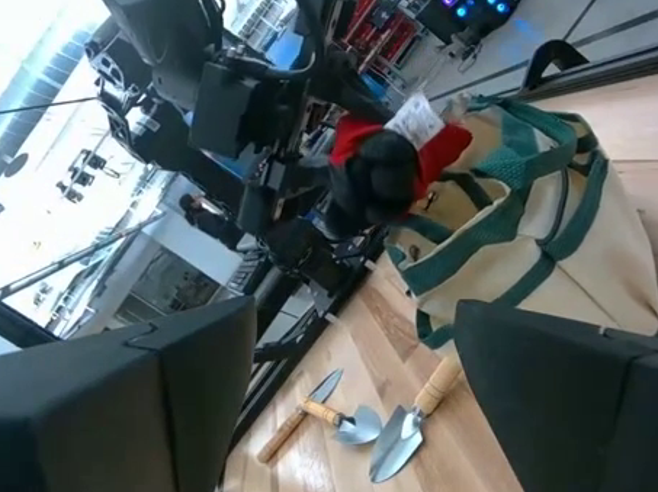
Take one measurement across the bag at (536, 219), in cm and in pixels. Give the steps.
True span: about 12.7 cm
Opposite edges: (391, 231), (635, 211)
Span in the image = sqrt((635 - 391)^2 + (231 - 211)^2) = 245 px
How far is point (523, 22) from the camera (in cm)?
388.0
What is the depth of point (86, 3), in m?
3.611
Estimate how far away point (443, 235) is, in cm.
25.9
